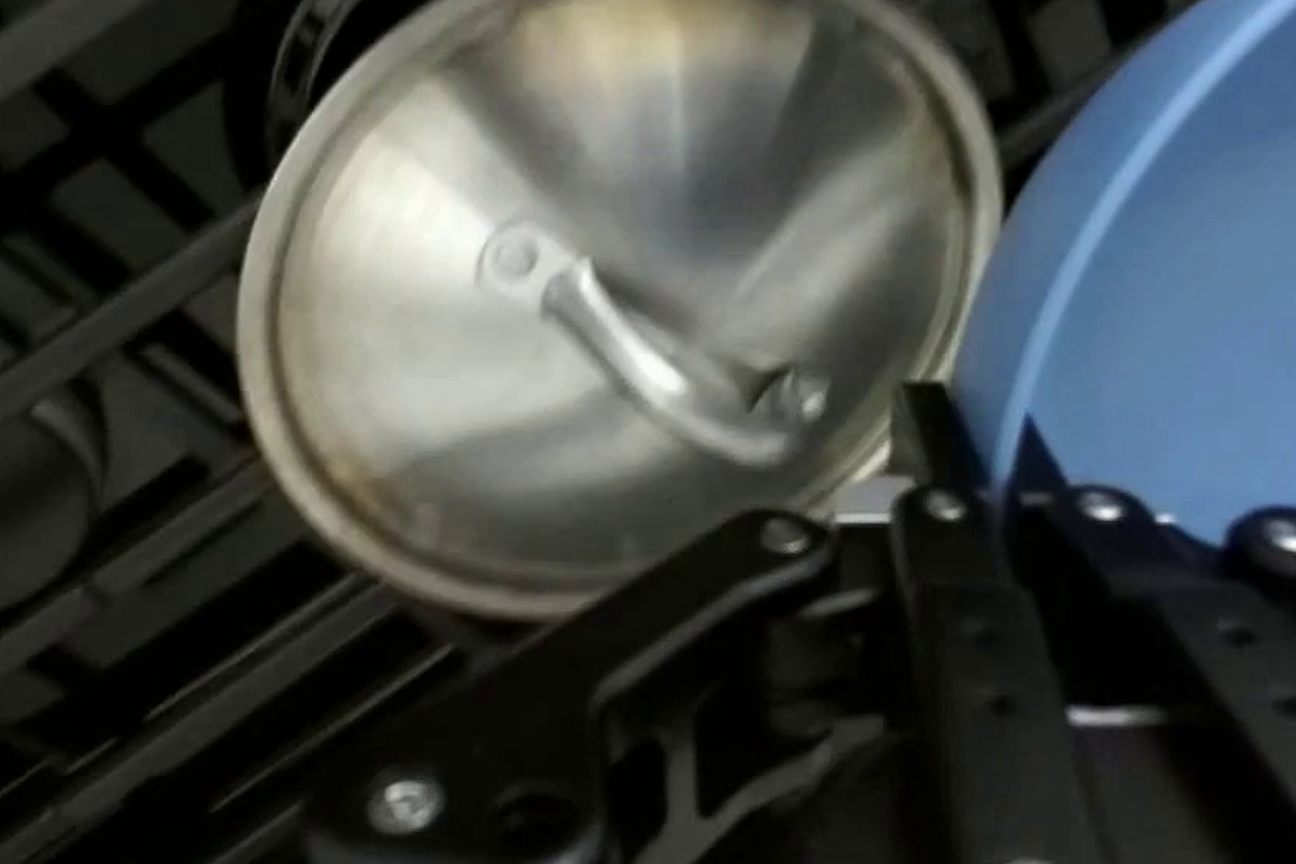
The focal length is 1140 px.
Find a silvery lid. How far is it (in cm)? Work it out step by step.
Location: (624, 114)
Endpoints: (251, 422), (970, 87)
Size in pixels = √((970 − 251)² + (422 − 87)²) = 793 px
Physical size ≈ 18.3 cm
Distance from the camera = focal length × physical size / size in pixels = 1140 × 18.3 / 793 = 26.3 cm
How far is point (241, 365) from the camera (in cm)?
24.8
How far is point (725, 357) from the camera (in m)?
0.284
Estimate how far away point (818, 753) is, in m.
0.123
